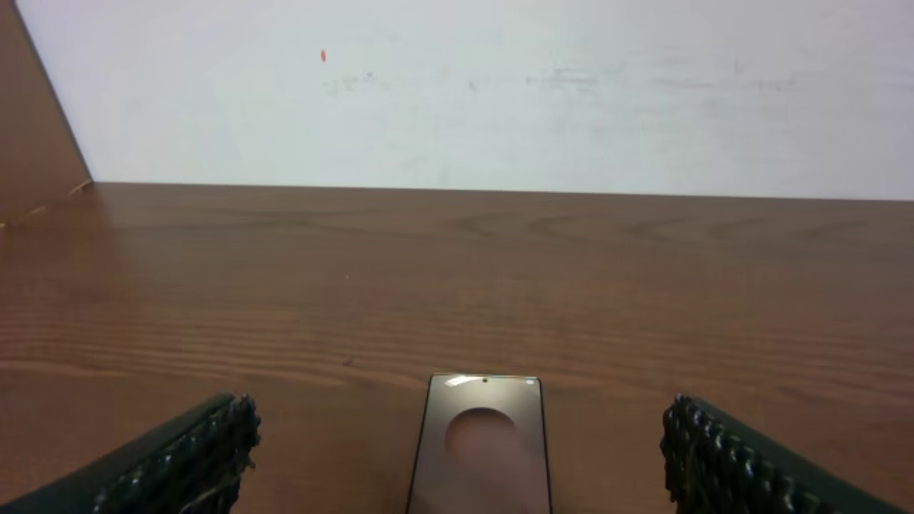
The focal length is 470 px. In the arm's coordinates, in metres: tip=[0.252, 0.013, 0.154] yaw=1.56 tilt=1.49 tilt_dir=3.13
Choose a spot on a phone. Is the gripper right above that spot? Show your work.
Phone: at (480, 470)
Spot straight below the gripper: below the picture
Error right in the picture ~ 0.014 m
Error up in the picture ~ 0.102 m
Picture right, in the arm's axes = (cos(yaw), sin(yaw)) = (cos(1.56), sin(1.56)) = (0.011, 1.000)
Picture up, in the arm's axes = (-sin(yaw), cos(yaw)) = (-1.000, 0.011)
Move = error right * picture right + error up * picture up = 0.014 * (0.011, 1.000) + 0.102 * (-1.000, 0.011) = (-0.102, 0.015) m
Goal = tip + move = (0.252, 0.013) + (-0.102, 0.015) = (0.150, 0.028) m
Distance to move = sqrt((-0.102)**2 + 0.015**2) = 0.103 m
Lined up (within 0.02 m)? 0.103 >= 0.02, so no
